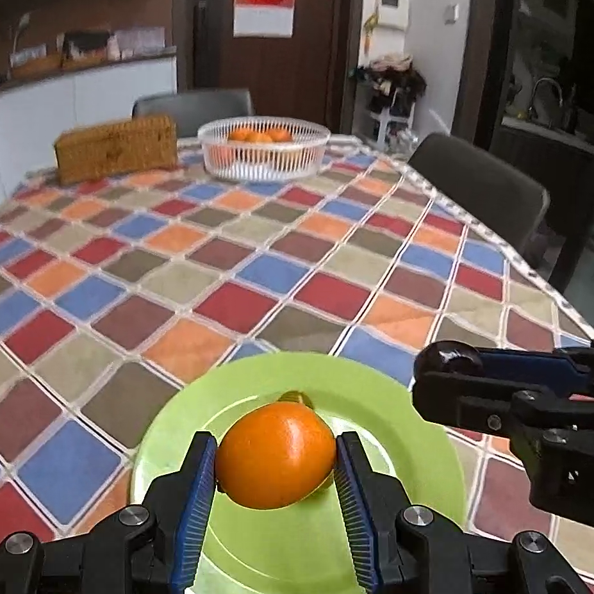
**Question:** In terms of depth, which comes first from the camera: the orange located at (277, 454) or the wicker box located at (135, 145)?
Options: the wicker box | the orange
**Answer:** the orange

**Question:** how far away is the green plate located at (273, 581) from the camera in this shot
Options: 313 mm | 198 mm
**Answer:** 198 mm

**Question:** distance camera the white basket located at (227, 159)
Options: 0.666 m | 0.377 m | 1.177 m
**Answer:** 0.666 m

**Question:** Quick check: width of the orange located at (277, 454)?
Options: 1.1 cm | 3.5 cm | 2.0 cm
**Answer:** 3.5 cm

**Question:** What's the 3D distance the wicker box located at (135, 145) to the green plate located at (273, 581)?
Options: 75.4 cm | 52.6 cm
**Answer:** 75.4 cm

